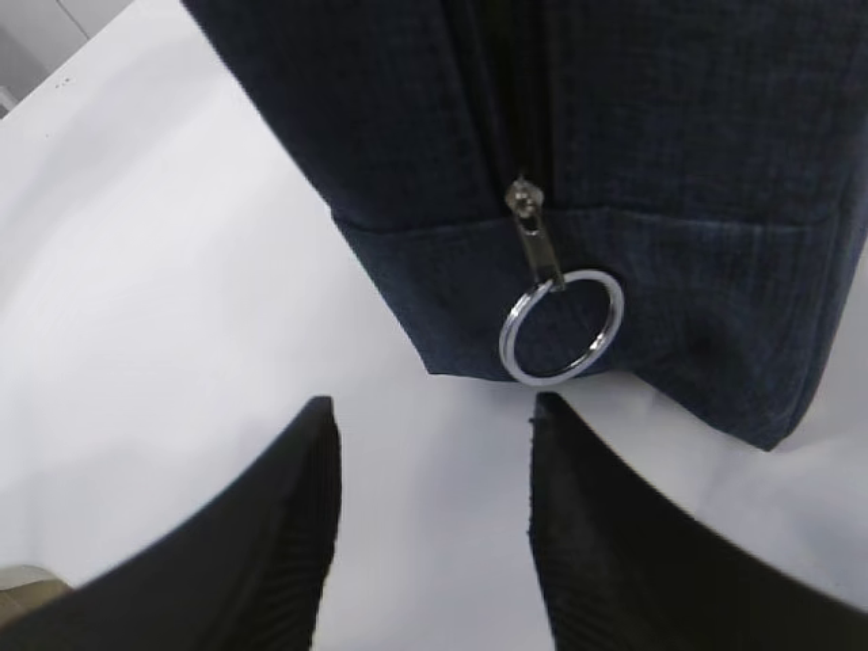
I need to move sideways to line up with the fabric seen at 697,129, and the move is 40 millimetres to the right.
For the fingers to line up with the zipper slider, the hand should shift 18 millimetres to the right.
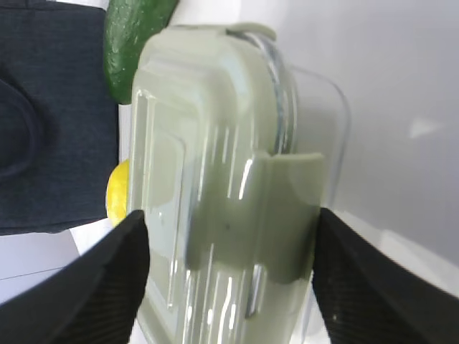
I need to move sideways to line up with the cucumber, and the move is 65 millimetres to the left.
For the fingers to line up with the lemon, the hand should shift 78 millimetres to the left.
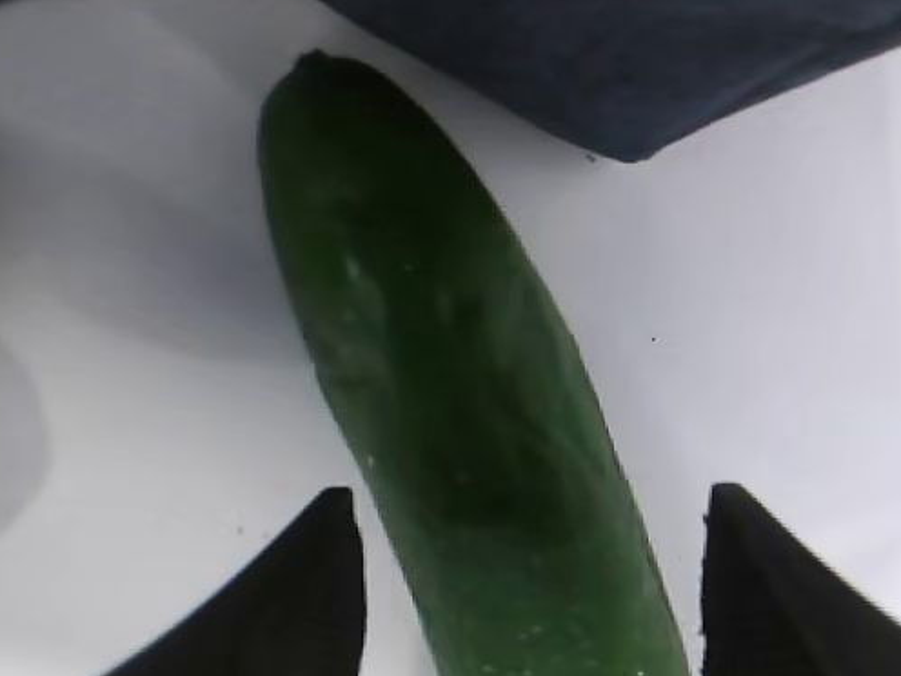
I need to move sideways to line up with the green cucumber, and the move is 11 millimetres to the left.
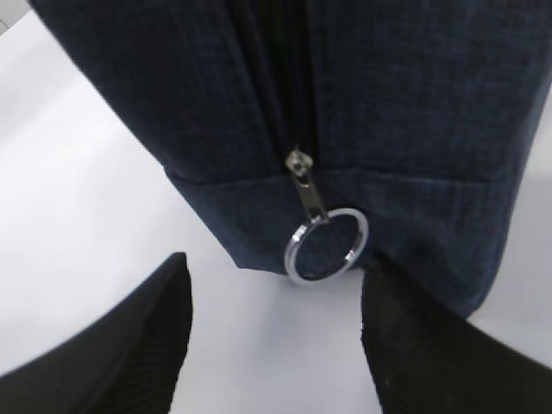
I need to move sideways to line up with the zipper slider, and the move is 7 millimetres to the right.
